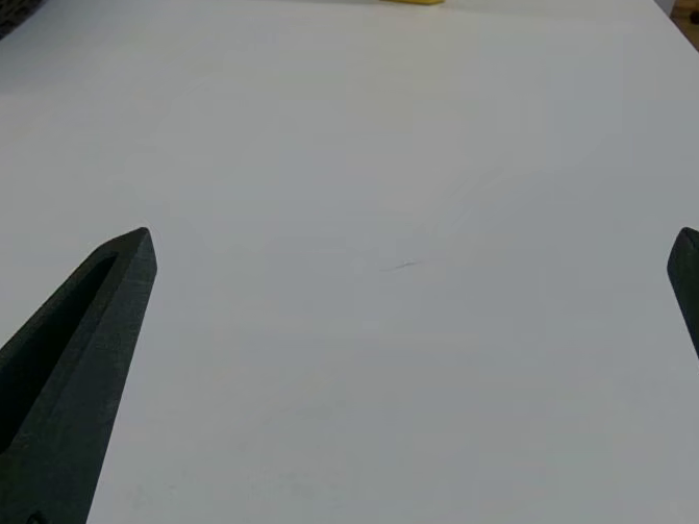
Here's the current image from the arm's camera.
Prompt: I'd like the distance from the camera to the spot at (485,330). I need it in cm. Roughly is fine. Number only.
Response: 27

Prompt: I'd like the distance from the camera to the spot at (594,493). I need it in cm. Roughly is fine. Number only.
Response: 22

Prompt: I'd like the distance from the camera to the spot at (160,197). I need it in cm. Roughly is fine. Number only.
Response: 34

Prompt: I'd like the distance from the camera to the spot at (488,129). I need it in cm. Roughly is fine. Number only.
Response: 40

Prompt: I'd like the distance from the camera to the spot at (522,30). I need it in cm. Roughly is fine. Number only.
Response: 53

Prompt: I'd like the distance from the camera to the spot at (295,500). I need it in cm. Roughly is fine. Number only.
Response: 21

